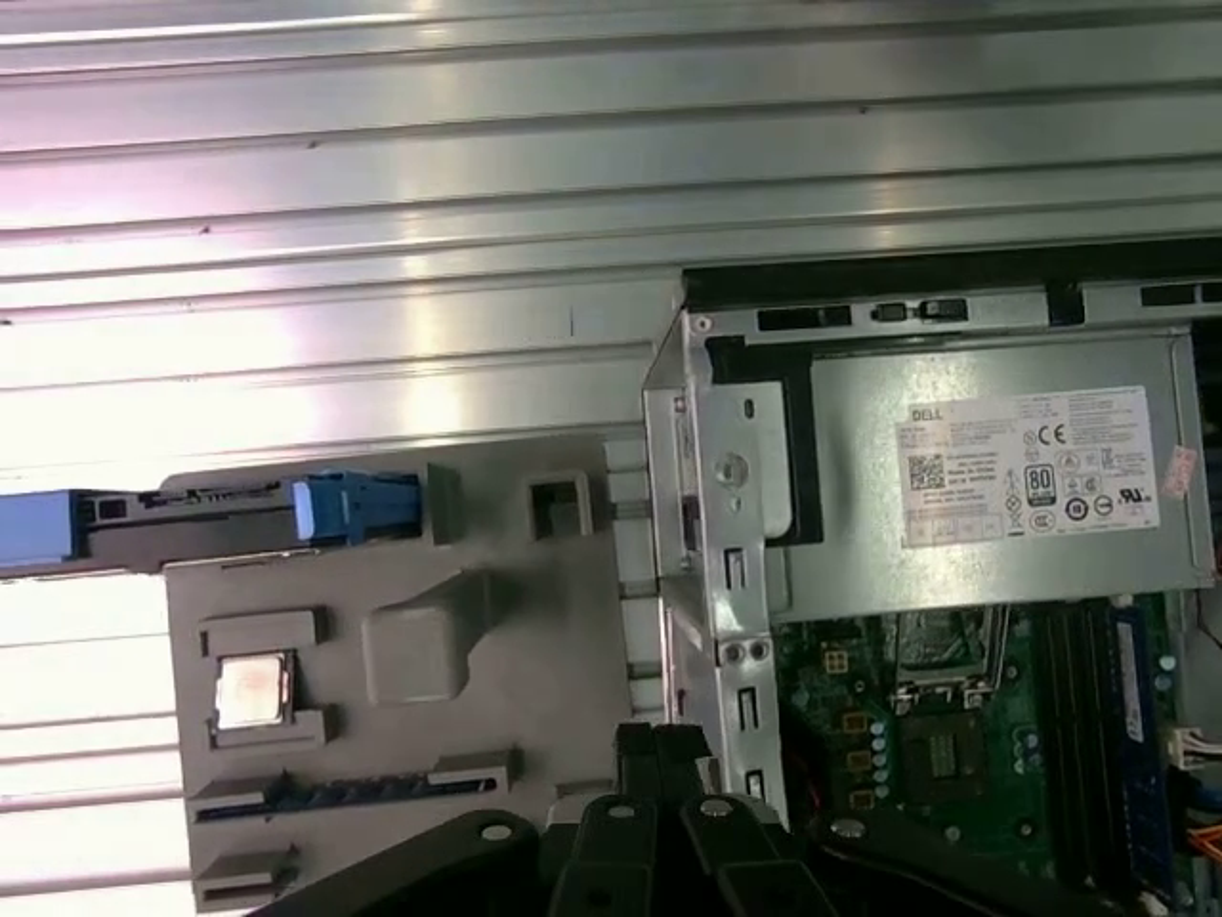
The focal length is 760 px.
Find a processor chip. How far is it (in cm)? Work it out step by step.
Pixel: (252, 682)
Opposite edges: (216, 691), (287, 691)
Size in the image = 287 - 216 = 71 px
Actual size ≈ 3.4 cm
Depth = focal length × actual size / size in the image = 760 × 3.4 / 71 = 36.4 cm
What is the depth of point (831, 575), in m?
0.220
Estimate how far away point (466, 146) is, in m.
0.387
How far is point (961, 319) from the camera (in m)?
0.215
